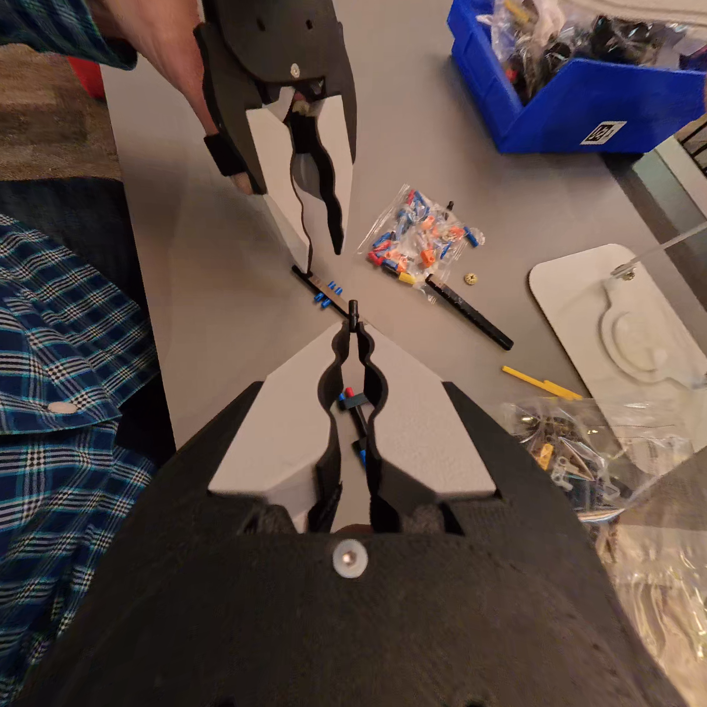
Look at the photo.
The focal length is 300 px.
**Question:** Give me the direct distance from the spot at pixel [460, 224] to the spot at pixel [654, 49]. Give it in millimeters. Leave out the unit.
**Answer:** 256

**Question:** What's the distance from my viewpoint to the spot at pixel [534, 223]? Give it in millimeters. Leave out the unit.
**Answer:** 343

**Question:** How far is the spot at pixel [378, 178] from where the picture was taken? Give it in millimeters. Leave out the unit.
**Answer:** 316

**Question:** depth from camera for the spot at pixel [442, 178]
Give it in millimeters. Leave out the unit.
**Answer:** 335

**Question:** From the camera, how far is the spot at pixel [654, 49]? Give it in millimeters. Leave out the unit.
**Answer:** 300

**Question:** I'd like the distance from the camera to the spot at pixel [193, 451]. Give it in millimeters. Leave out the unit.
**Answer:** 72

**Question:** i need the depth for the spot at pixel [702, 428]
Give it in millimeters. Leave out the unit.
**Answer:** 293

